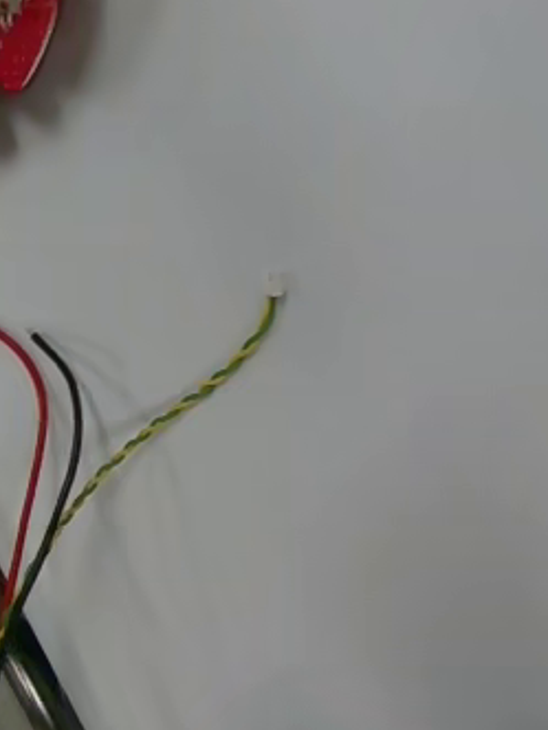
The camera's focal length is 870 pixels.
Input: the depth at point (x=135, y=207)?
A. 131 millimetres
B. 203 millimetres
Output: B.
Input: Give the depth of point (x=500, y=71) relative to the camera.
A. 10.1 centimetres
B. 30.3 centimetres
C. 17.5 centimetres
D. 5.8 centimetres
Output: C.
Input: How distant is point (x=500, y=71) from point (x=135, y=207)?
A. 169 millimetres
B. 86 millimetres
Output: B.
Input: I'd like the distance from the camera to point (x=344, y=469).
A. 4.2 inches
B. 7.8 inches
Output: B.
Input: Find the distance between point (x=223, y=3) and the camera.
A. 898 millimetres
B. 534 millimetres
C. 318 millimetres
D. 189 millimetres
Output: D.
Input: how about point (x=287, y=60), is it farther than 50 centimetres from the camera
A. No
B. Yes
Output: A.
